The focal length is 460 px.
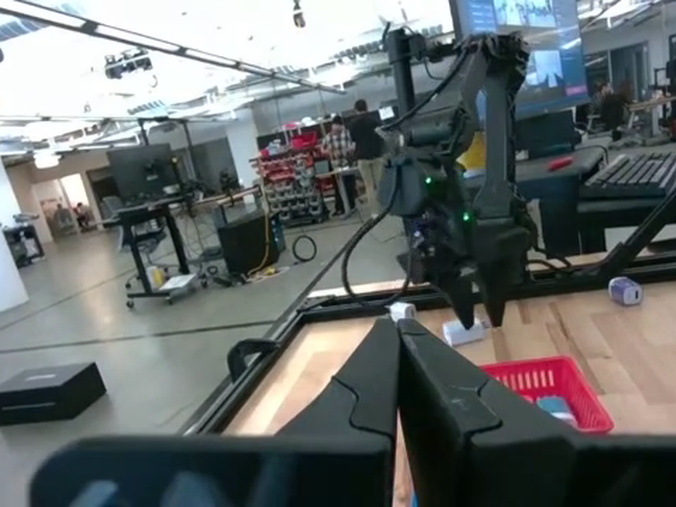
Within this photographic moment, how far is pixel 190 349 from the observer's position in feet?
10.007

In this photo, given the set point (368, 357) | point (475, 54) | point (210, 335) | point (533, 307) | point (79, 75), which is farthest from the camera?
point (79, 75)

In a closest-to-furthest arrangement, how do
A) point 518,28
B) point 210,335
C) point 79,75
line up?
1. point 518,28
2. point 210,335
3. point 79,75

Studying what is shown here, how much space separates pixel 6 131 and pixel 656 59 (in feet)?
22.461

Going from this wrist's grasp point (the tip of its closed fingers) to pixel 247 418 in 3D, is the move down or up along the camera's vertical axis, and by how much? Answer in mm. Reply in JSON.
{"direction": "down", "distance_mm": 180}

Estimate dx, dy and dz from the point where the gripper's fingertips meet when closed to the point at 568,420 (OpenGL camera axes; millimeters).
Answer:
(182, -122, -269)

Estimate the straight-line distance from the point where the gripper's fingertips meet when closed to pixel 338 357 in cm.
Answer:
56.7

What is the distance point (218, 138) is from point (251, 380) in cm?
508.5

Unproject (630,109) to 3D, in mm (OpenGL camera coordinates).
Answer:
(2893, 1428, -4378)

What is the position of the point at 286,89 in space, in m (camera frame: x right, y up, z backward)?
(-0.580, 1.869, -5.232)

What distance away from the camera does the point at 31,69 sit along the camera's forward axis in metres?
4.961

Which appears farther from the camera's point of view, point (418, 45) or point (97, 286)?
point (97, 286)

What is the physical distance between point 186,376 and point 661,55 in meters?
5.020

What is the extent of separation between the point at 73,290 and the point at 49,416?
3.096 metres

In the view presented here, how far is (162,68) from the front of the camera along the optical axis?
5.156 meters

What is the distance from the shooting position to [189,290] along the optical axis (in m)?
4.420

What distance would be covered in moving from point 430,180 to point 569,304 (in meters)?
0.327

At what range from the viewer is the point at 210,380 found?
256.6cm

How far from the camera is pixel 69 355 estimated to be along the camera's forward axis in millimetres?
3410

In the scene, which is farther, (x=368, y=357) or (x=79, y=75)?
(x=79, y=75)

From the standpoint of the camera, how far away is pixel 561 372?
423mm

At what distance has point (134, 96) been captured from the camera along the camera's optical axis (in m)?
5.208

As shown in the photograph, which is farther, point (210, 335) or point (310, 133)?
point (310, 133)

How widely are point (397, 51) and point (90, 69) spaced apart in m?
5.075

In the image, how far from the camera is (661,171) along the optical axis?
3.139 ft

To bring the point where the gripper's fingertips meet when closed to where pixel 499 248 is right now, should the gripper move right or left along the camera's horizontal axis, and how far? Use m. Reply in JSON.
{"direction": "right", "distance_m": 0.165}

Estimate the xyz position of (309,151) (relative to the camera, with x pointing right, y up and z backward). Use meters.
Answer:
(-0.324, 1.170, -5.266)
